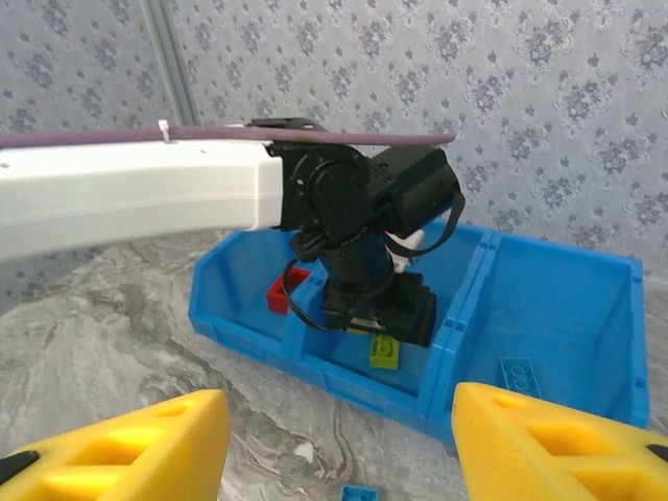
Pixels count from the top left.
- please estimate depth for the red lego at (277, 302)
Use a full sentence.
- Looking through the camera, the red lego at (277, 302) is about 55 centimeters away.
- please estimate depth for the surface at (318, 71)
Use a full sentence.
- Looking through the camera, the surface at (318, 71) is about 67 centimeters away.
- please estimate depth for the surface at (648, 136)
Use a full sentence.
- Looking through the camera, the surface at (648, 136) is about 49 centimeters away.
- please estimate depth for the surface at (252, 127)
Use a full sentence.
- Looking through the camera, the surface at (252, 127) is about 26 centimeters away.
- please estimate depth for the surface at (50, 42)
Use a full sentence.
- Looking through the camera, the surface at (50, 42) is about 62 centimeters away.
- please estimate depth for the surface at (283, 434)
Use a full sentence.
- Looking through the camera, the surface at (283, 434) is about 42 centimeters away.
